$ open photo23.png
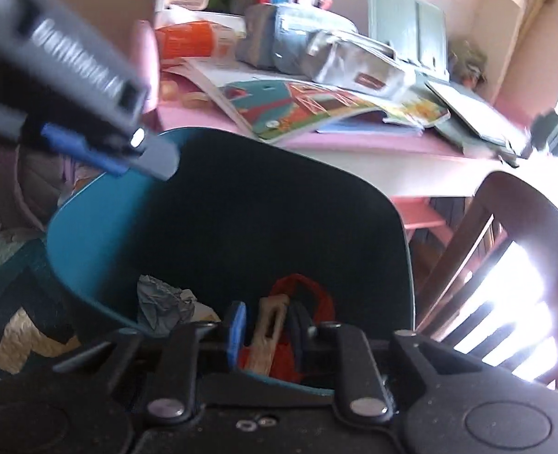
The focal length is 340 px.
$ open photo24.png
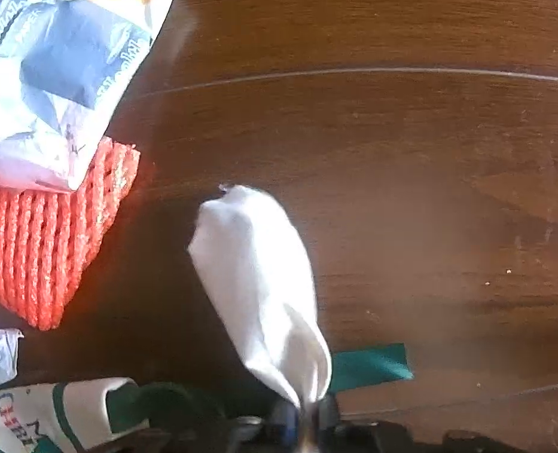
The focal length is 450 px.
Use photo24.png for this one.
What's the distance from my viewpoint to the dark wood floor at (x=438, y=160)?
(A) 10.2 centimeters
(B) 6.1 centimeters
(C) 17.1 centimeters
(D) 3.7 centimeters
(C)
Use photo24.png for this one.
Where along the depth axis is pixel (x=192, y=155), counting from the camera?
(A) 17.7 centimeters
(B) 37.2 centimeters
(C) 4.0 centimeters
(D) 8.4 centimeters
(A)
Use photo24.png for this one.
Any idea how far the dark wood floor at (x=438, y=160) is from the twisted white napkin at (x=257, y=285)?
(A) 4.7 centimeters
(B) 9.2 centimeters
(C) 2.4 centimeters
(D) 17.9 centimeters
(B)
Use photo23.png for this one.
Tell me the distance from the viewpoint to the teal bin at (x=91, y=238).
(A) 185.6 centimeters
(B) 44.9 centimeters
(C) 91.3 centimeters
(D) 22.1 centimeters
(D)
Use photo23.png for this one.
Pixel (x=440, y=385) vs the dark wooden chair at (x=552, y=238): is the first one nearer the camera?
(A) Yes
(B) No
(A)
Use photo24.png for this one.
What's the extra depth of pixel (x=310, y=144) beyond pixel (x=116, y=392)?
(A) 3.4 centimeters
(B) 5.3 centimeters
(A)
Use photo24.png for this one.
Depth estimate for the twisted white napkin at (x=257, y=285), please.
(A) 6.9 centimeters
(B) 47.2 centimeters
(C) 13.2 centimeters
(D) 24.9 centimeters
(C)
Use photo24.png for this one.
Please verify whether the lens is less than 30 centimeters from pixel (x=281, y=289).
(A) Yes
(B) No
(A)
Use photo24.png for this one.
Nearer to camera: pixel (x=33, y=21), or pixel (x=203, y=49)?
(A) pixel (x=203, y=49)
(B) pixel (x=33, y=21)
(B)
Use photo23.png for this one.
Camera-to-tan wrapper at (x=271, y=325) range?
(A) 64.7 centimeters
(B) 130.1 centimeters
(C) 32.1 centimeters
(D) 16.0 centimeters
(C)
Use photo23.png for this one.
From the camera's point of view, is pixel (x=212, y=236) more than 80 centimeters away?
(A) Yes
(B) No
(B)
